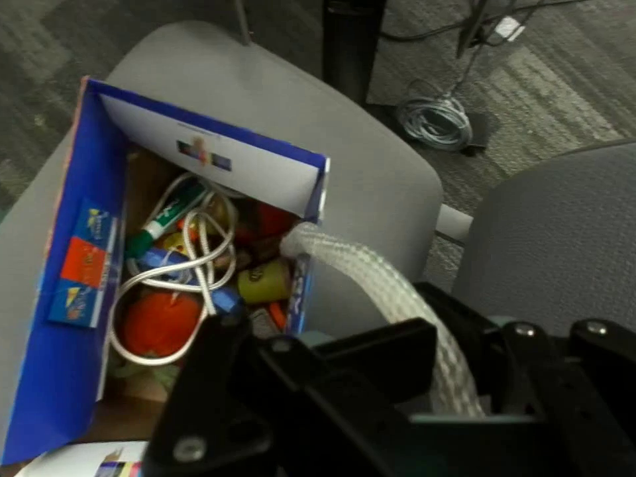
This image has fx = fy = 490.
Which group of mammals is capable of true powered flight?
Bats

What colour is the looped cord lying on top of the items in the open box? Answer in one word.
White

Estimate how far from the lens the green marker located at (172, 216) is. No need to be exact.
472 millimetres

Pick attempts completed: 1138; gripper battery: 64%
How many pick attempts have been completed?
1138 pick attempts have been completed.

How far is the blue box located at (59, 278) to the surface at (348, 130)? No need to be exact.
333 millimetres

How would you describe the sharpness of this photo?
Slightly soft and blurry

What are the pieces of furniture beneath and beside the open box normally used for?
Sitting on

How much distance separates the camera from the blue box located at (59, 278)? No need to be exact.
311 millimetres

